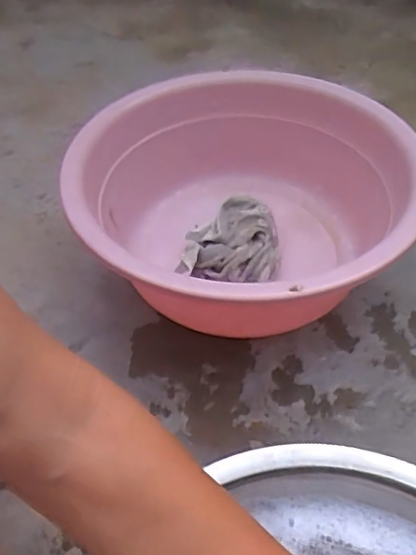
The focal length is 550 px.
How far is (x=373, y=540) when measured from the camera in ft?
1.475

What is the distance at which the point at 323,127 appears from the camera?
78.4 cm

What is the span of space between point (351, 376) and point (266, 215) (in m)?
0.242

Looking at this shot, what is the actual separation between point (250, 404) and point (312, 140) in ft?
1.315

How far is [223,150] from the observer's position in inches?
33.54

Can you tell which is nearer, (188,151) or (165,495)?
(165,495)

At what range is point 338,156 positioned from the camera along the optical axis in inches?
31.01

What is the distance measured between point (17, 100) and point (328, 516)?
0.945m

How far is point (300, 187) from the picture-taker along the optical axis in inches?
33.29

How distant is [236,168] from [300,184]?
10.3 cm

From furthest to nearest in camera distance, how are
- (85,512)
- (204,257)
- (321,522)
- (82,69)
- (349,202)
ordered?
(82,69) > (349,202) > (204,257) > (321,522) > (85,512)

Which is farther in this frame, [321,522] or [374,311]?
[374,311]

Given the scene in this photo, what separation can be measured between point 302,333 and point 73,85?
700 mm

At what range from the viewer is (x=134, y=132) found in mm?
737

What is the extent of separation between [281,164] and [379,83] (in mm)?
440

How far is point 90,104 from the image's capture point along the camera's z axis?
1007 mm

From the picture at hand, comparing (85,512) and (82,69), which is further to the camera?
(82,69)

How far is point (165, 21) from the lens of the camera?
121.9cm

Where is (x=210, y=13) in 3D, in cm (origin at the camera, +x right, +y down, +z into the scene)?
(0.5, -60.4, 124.1)

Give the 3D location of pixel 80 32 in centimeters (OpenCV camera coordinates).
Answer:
(-28.5, -55.0, 121.1)

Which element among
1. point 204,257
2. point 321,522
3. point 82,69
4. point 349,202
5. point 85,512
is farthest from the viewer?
point 82,69

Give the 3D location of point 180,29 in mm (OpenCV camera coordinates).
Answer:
(-63, -563, 1230)

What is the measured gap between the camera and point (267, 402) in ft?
2.086
